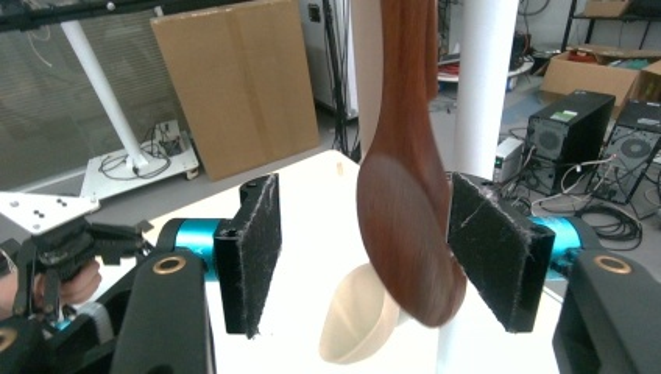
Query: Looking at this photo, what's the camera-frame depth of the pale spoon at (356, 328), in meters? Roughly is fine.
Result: 0.27m.
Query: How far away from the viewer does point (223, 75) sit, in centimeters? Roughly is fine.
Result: Depth: 178cm.
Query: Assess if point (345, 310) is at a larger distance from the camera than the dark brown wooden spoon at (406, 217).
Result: yes
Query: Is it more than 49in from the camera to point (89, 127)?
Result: yes
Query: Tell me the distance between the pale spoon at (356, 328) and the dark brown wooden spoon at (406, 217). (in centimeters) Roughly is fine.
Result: It comes to 16cm.
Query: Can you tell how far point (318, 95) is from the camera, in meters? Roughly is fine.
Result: 2.50m.
